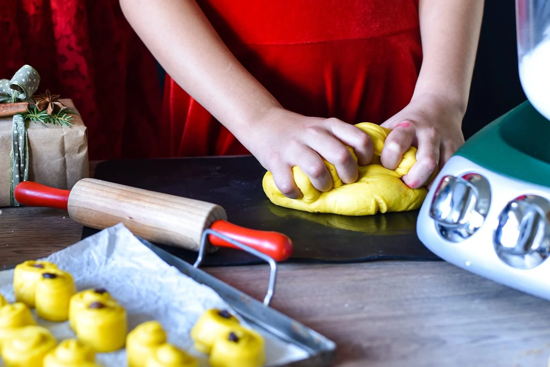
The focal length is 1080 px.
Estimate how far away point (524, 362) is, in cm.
110.8
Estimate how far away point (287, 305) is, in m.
1.225
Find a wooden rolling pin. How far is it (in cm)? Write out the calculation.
Pixel: (150, 214)
Edge pixels: (16, 187), (292, 246)
Apparent size = √((292 − 16)² + (246 − 187)²) = 282 px
Actual size ≈ 35.0 cm
Distance from the camera = focal length × actual size / apparent size = 1080 × 35.0 / 282 = 134.0 cm
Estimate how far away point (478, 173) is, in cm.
122.0
